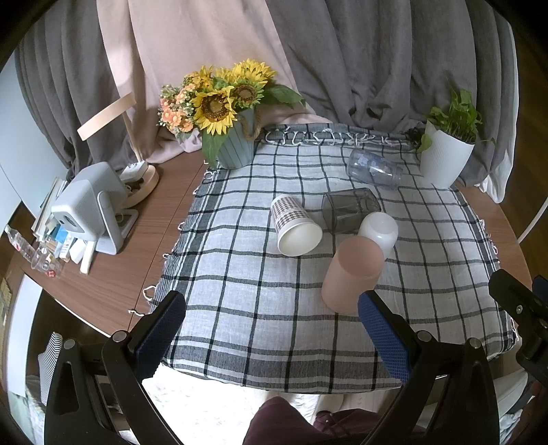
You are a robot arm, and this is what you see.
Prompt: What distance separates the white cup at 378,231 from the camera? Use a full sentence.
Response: The white cup at 378,231 has a depth from the camera of 28.7 centimetres.

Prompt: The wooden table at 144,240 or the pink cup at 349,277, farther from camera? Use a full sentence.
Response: Of the two, the wooden table at 144,240 and the pink cup at 349,277, the farther is the wooden table.

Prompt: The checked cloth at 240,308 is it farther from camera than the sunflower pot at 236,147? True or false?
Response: false

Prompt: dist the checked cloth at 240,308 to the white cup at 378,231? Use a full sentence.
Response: As the crow flies, the checked cloth at 240,308 to the white cup at 378,231 is 24.1 centimetres.

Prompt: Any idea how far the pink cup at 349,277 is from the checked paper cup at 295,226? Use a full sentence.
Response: The direct distance between the pink cup at 349,277 and the checked paper cup at 295,226 works out to 12.2 centimetres.

